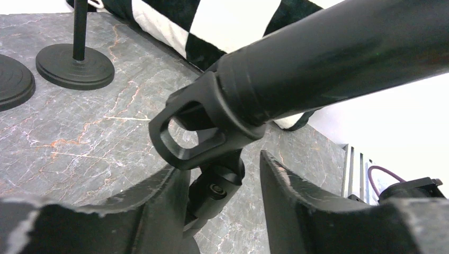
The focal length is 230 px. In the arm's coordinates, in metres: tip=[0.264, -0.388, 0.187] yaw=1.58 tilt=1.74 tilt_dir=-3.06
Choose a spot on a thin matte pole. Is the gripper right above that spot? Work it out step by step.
Thin matte pole: at (80, 22)
Going straight down, the gripper lands: below the image
Gap right in the image ≈ -0.203 m
Gap up in the image ≈ 0.257 m
Image right, in the arm's axes = (cos(yaw), sin(yaw)) = (cos(1.58), sin(1.58)) = (-0.009, 1.000)
Image up, in the arm's axes = (-sin(yaw), cos(yaw)) = (-1.000, -0.009)
Move = gap right * image right + gap up * image up = -0.203 * (-0.009, 1.000) + 0.257 * (-1.000, -0.009) = (-0.255, -0.205) m
Target = tip + move = (0.264, -0.388) + (-0.255, -0.205) = (0.009, -0.593) m
Length of the move = sqrt((-0.255)^2 + (-0.205)^2) = 0.327 m
Lined up (within 0.02 m)? 0.327 >= 0.02, so no
